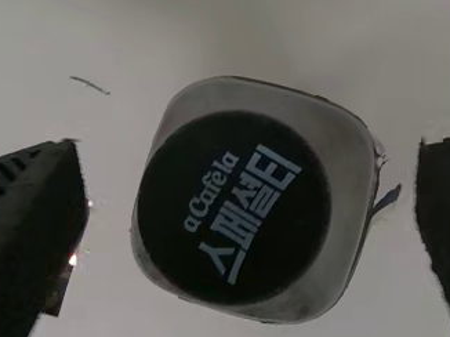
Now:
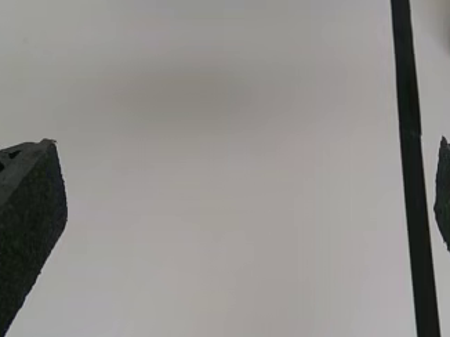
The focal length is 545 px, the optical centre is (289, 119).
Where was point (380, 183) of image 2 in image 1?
out of view
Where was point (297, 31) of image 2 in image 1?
out of view
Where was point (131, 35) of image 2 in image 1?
out of view
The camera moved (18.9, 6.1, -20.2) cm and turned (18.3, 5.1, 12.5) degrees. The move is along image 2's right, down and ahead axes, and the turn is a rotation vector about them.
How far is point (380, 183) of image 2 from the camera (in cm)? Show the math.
In image 1: out of view, so can't triangulate
Depth ≈ 45.3 cm
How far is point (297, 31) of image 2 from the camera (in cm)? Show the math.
In image 1: out of view, so can't triangulate
Depth ≈ 51.5 cm
